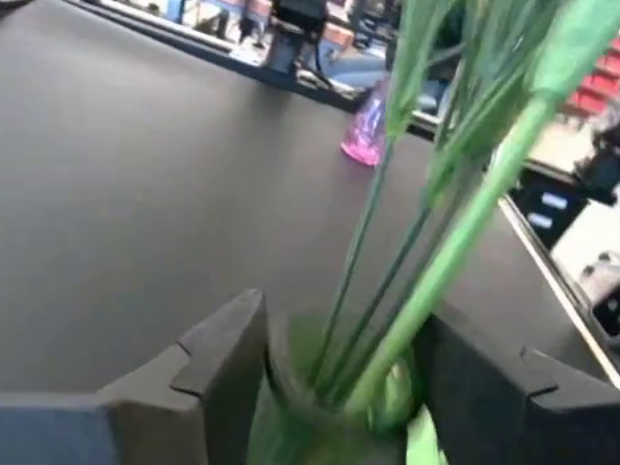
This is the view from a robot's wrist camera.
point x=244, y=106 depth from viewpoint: 58.1 centimeters.
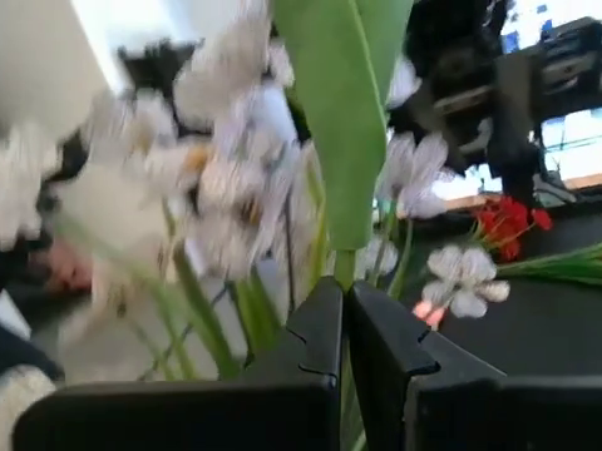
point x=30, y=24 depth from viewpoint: 286.3 centimeters.
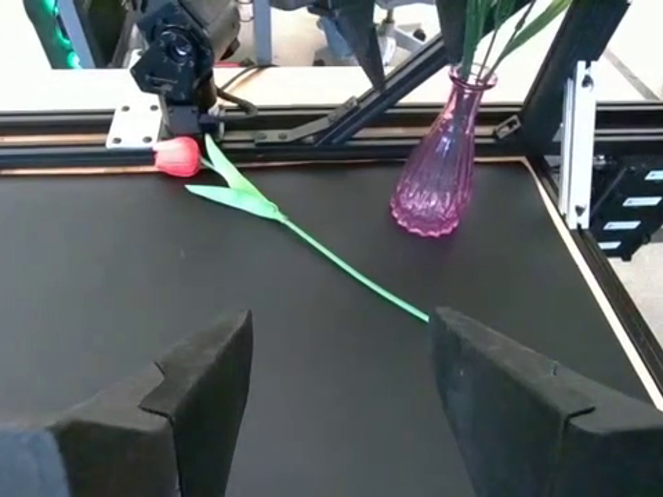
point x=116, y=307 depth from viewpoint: 34.3 centimeters.
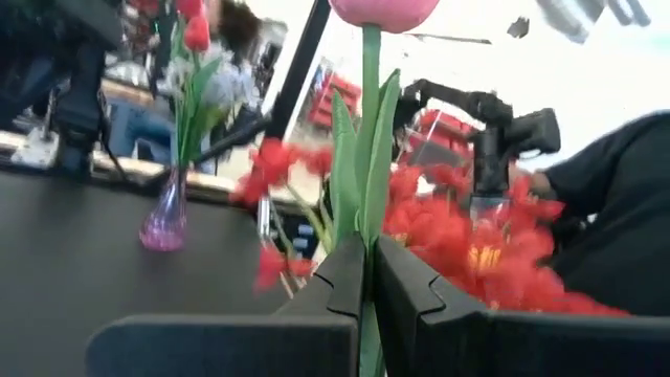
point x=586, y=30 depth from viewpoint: 344.2 centimeters.
